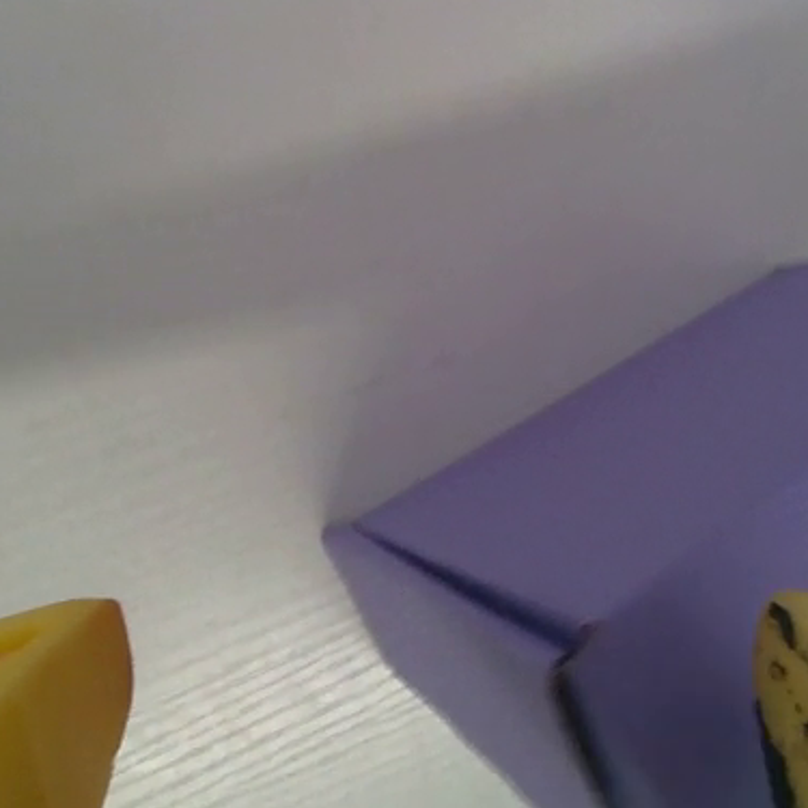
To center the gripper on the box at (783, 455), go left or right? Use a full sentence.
The box at (783, 455) lies to the gripper's right.
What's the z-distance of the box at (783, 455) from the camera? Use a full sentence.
From the lens, the box at (783, 455) is about 12.3 cm away.
